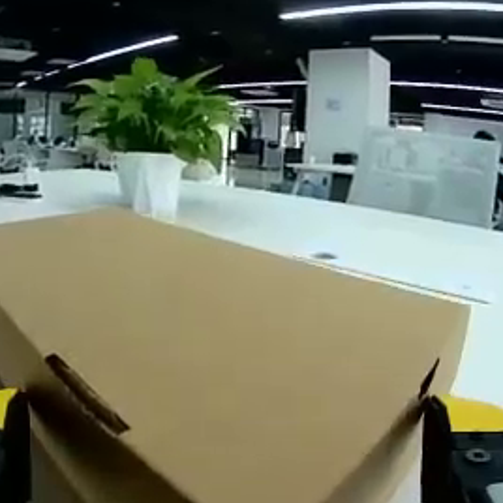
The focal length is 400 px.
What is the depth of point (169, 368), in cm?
10.7
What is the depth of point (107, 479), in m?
0.084
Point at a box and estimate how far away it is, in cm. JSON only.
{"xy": [224, 391], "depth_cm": 9.8}
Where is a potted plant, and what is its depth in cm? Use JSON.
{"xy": [152, 119], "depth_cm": 79.6}
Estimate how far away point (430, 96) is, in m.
5.077
